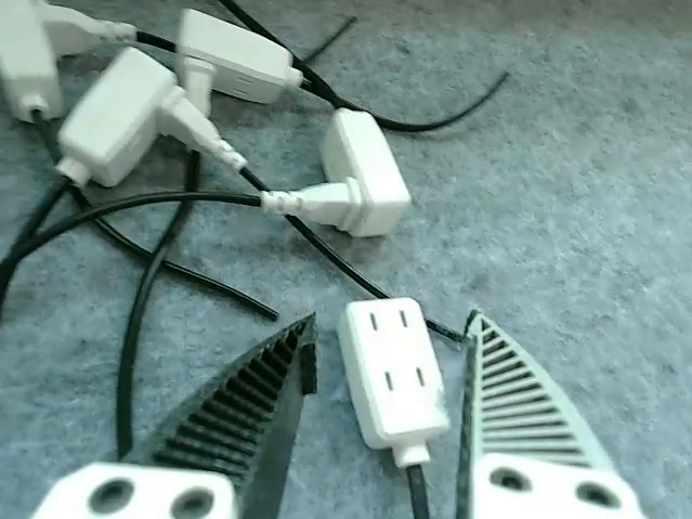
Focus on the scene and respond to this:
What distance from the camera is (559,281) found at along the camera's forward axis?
0.254m

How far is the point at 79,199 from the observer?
8.48 inches

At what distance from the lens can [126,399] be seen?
176mm

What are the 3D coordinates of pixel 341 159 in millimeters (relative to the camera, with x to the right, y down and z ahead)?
(-2, -48, 237)

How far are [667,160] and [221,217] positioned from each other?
300mm

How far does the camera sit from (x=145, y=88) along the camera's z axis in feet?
0.703

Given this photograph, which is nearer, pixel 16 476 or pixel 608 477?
pixel 608 477

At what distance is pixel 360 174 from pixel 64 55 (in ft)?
0.554

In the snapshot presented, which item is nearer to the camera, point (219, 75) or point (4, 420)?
point (4, 420)

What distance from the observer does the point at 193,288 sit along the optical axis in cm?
21.2

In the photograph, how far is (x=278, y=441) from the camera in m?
0.101

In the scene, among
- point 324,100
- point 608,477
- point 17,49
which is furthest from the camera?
point 324,100

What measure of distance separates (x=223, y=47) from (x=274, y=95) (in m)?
0.036

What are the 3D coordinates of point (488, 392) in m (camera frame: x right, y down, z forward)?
(0.029, 0.027, 0.098)

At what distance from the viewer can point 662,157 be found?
0.335 metres

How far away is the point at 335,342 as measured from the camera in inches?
8.29

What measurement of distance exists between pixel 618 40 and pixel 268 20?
30.1cm

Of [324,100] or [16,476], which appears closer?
[16,476]

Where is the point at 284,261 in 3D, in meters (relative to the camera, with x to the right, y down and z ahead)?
(-0.029, 0.001, 0.229)

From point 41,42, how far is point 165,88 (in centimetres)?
6.3

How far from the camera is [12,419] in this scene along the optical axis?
170 mm

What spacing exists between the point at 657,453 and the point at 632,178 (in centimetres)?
17.9

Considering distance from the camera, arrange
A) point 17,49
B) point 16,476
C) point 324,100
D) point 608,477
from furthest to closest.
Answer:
1. point 324,100
2. point 17,49
3. point 16,476
4. point 608,477
